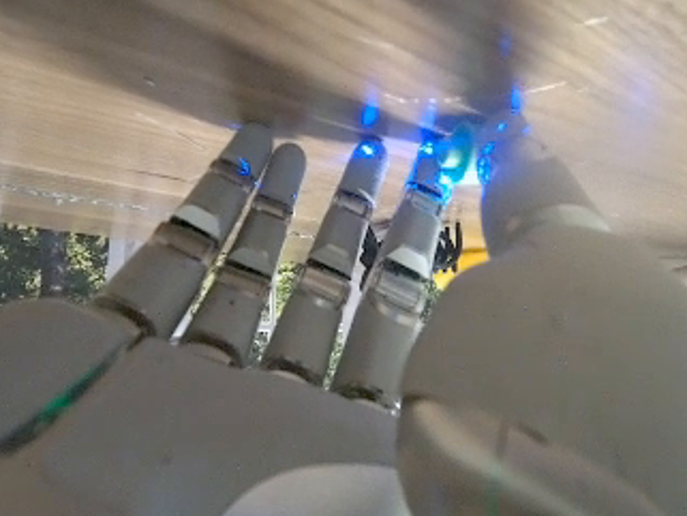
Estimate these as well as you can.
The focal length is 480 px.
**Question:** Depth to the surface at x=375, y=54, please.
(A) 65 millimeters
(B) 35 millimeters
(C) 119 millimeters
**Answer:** (C) 119 millimeters

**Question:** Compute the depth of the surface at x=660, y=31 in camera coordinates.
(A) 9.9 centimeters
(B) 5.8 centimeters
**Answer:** (A) 9.9 centimeters

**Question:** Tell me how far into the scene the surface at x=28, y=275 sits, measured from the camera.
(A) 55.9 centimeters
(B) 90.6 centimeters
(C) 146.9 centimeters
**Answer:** (A) 55.9 centimeters

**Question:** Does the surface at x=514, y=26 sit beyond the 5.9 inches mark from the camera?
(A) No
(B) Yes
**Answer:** (A) No

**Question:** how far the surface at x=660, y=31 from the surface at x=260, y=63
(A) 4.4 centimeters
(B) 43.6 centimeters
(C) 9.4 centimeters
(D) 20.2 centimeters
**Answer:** (C) 9.4 centimeters

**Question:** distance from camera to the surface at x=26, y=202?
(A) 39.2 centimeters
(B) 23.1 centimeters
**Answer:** (A) 39.2 centimeters

